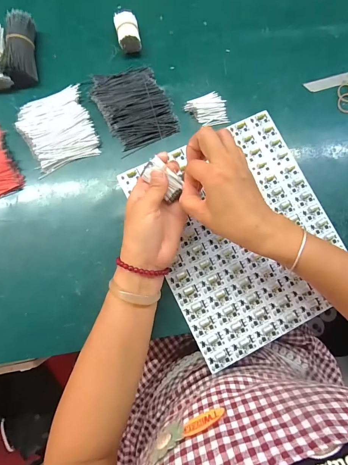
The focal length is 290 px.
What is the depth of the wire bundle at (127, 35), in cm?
42.0
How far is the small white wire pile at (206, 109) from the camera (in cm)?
42.2
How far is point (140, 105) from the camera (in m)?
0.401
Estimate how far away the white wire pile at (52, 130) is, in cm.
39.7
